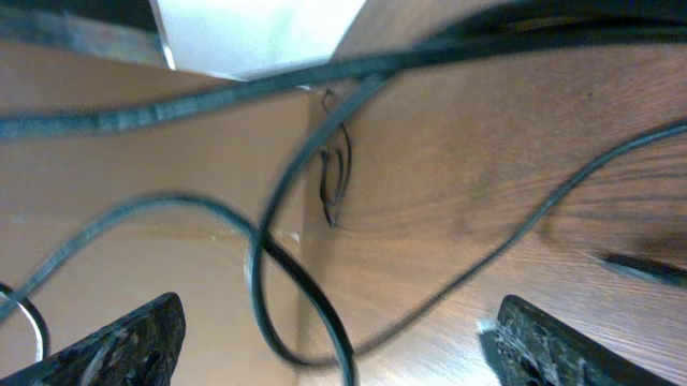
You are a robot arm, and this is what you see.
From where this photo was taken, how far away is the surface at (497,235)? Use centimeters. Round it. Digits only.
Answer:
28
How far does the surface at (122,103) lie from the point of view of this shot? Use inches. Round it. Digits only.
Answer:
32
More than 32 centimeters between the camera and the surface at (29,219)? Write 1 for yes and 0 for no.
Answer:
1
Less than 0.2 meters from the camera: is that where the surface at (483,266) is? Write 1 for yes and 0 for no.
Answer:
0
